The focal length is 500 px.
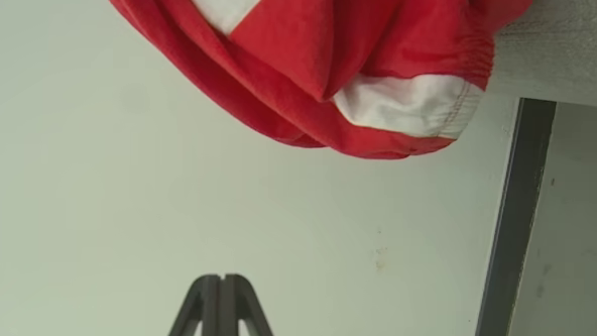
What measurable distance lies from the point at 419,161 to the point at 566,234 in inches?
8.34

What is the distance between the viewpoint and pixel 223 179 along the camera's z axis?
577 mm

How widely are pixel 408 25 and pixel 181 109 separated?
394mm

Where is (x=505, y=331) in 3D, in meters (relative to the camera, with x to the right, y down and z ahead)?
(0.303, 0.238, 0.739)

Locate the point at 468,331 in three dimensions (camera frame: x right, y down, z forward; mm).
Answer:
(246, 236, 729)

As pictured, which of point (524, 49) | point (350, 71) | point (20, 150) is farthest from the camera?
point (20, 150)

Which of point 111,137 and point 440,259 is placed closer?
point 111,137

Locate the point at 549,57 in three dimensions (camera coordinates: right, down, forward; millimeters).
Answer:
(105, -45, 238)

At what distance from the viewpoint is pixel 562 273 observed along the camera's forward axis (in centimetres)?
66.0

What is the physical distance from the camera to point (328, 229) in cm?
62.9

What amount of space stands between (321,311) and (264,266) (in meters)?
0.11

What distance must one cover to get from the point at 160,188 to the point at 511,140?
0.43 meters

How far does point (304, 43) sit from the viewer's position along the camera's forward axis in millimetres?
177

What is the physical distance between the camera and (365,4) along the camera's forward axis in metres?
0.18

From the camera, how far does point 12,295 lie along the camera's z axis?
0.54 meters

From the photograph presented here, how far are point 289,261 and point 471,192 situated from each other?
0.806 feet

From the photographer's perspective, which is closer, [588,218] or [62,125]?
[62,125]

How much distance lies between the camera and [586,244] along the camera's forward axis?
2.059 feet

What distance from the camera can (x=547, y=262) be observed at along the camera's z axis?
0.68m

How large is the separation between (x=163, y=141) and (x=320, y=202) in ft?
0.65

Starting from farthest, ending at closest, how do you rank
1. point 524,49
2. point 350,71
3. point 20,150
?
1. point 20,150
2. point 524,49
3. point 350,71

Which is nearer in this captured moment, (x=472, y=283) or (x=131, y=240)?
(x=131, y=240)

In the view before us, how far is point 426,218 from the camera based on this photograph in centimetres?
66.1
